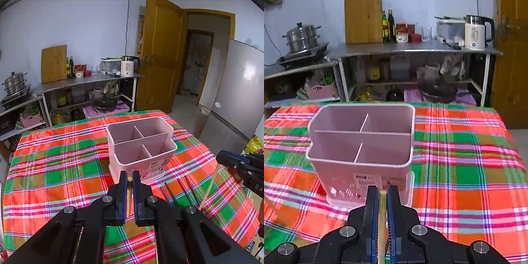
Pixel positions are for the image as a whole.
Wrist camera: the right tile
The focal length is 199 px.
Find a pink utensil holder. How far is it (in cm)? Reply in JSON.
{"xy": [362, 145], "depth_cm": 28.1}
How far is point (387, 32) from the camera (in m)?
1.408
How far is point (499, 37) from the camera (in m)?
1.067
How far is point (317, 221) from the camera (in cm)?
29.7
